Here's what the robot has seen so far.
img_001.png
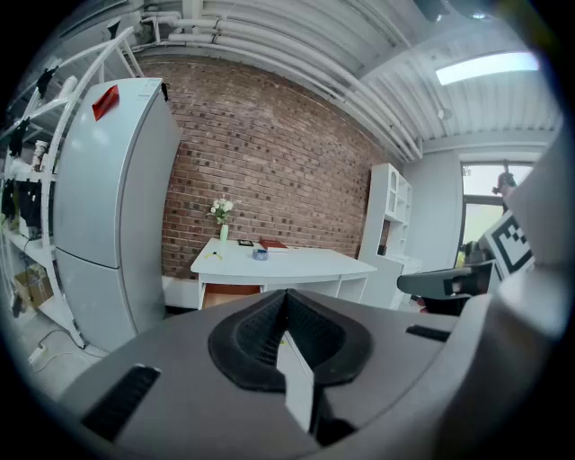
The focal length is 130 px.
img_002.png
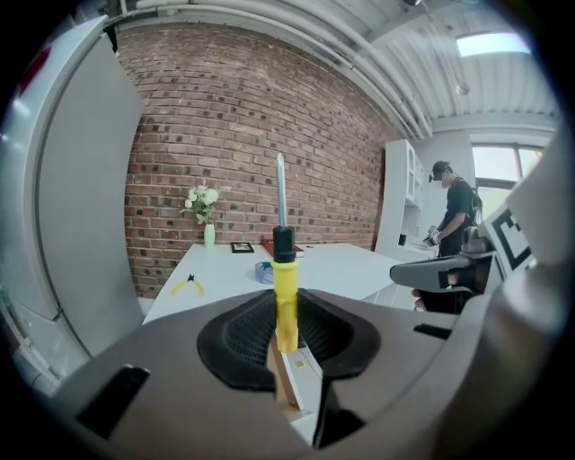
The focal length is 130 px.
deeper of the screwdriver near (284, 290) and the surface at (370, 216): the surface at (370, 216)
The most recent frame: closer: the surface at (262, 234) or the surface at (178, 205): the surface at (178, 205)
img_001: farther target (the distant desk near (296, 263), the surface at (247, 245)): the surface at (247, 245)
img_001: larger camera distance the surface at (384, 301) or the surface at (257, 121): the surface at (384, 301)
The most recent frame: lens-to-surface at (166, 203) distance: 0.564 meters
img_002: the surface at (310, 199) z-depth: 0.958 meters
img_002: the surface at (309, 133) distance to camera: 0.857 meters
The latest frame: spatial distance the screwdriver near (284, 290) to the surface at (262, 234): 0.755 meters
